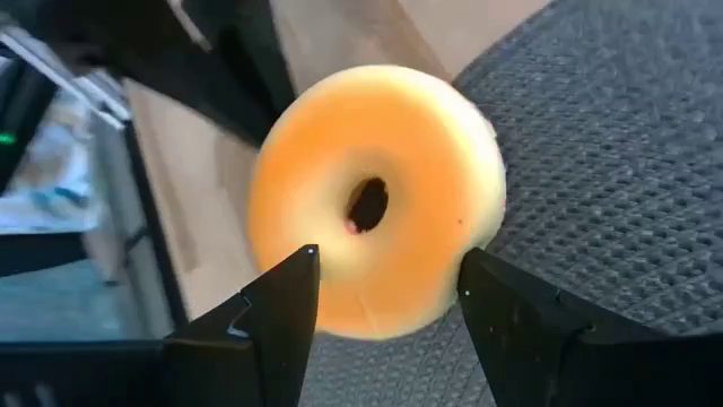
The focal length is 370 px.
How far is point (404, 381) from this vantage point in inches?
5.08

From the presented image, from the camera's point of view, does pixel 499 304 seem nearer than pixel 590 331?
No

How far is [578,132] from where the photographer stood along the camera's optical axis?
0.339ft

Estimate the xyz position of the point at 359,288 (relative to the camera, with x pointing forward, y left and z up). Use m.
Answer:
(0.109, 0.000, -0.026)

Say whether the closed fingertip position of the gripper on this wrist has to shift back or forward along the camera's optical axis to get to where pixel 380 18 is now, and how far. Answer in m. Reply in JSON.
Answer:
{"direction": "forward", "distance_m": 0.035}

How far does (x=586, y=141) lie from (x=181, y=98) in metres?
0.121

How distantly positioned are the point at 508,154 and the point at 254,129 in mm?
84

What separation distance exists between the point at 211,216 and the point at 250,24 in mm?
112

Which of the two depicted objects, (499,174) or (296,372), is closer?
(296,372)

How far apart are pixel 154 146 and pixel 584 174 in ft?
0.776

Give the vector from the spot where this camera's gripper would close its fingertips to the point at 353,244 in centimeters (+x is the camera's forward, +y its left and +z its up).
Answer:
(0.2, 1.2, 0.5)

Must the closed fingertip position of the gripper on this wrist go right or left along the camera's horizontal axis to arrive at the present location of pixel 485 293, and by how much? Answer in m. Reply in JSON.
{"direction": "right", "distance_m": 0.020}

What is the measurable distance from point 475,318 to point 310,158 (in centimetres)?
6.4

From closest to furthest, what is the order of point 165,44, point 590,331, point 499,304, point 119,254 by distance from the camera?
1. point 590,331
2. point 499,304
3. point 165,44
4. point 119,254

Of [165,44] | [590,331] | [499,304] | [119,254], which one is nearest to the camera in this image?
[590,331]

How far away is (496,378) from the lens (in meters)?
0.085

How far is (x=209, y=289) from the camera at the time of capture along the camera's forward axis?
19.6 cm

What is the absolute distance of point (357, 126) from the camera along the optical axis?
10.7cm

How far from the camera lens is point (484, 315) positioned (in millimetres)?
90

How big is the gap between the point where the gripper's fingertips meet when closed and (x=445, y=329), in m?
0.033

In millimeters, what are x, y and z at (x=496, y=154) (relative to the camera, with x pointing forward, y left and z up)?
(103, -38, 13)

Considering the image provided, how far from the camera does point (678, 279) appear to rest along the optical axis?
89 millimetres

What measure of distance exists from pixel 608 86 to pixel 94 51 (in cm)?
14.4

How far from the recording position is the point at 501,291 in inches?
3.22

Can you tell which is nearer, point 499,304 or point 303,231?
point 499,304

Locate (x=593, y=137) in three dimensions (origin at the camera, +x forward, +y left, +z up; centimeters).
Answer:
(10.1, -6.5, 1.8)

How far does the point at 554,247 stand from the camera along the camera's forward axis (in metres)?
0.105
